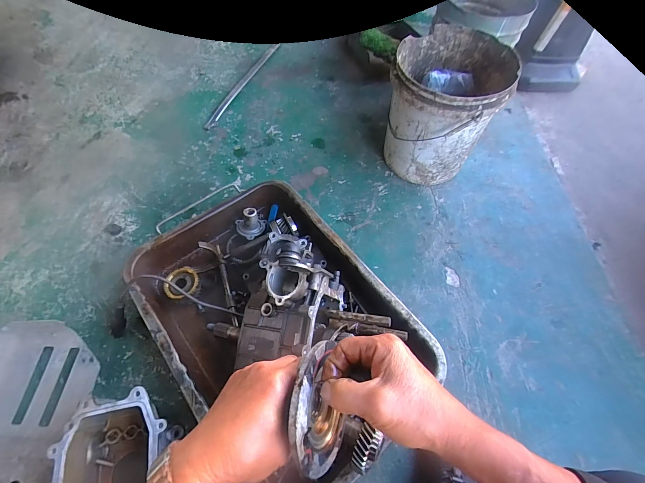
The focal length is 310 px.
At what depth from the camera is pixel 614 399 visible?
66.9 cm

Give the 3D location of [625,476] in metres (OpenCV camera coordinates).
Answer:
(0.615, 0.477, 0.635)

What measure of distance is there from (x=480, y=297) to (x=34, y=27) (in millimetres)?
1958

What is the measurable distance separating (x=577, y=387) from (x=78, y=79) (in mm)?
1789

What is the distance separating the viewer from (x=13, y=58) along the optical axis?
119.5 cm

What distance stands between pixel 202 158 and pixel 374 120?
587 mm

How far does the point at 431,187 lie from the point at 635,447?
72.7 centimetres

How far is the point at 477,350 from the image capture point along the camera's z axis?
2.378 feet

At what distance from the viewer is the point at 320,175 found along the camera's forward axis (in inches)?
37.85

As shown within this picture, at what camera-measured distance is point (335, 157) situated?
1.004 m

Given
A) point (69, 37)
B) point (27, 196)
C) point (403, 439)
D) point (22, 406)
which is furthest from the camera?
point (69, 37)

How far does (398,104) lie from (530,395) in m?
0.738

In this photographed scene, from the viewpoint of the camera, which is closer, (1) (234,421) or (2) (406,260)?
(1) (234,421)

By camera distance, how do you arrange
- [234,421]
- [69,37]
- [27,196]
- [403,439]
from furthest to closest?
[69,37], [27,196], [234,421], [403,439]

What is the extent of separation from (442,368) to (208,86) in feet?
3.847

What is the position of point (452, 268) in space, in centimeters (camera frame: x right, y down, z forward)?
(33.9, 7.0, 82.0)

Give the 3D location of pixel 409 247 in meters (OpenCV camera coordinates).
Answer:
(0.236, 0.016, 0.848)

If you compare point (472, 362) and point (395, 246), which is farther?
point (395, 246)

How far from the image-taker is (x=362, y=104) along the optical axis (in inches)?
44.98

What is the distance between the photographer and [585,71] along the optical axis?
1364 millimetres

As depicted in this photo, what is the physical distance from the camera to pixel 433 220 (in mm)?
890

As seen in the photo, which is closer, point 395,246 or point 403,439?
point 403,439

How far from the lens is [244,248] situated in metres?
0.798
